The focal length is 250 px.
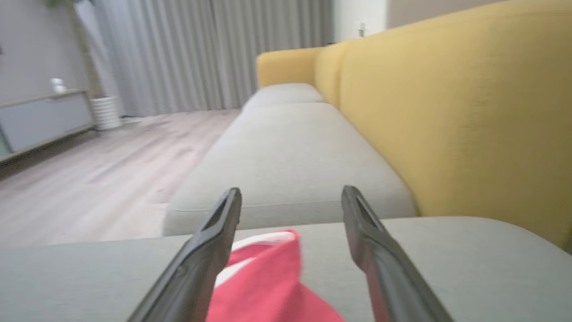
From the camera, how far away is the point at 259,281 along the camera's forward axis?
196mm

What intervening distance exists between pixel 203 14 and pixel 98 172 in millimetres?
2422

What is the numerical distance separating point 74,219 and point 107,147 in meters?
1.321

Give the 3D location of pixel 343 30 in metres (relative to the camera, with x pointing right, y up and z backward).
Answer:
(0.596, 1.359, -2.706)

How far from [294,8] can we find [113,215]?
305.6 centimetres

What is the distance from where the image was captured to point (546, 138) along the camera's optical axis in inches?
15.93

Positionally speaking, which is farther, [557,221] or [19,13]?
[19,13]

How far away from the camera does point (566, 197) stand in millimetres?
447

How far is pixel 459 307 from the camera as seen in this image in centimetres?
23.4

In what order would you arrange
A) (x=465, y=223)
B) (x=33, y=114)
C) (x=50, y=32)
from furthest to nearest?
1. (x=50, y=32)
2. (x=33, y=114)
3. (x=465, y=223)

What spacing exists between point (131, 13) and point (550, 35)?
4016 mm

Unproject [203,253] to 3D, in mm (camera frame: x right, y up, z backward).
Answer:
(-25, -28, -75)

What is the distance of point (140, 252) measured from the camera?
0.351 m

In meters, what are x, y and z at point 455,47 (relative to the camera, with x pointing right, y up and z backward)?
(0.302, 0.203, -0.453)

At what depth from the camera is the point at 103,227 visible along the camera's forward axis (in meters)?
1.087

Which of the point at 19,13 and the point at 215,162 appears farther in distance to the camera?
the point at 19,13

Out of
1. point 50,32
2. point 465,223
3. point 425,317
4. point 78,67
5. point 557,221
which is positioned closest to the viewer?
point 425,317

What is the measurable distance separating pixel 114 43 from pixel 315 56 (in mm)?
2672

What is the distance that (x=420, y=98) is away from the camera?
54.6cm

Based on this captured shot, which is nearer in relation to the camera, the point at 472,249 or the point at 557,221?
the point at 472,249

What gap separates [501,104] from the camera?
1.298ft

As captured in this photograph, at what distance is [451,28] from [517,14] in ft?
0.369

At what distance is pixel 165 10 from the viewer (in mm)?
3192
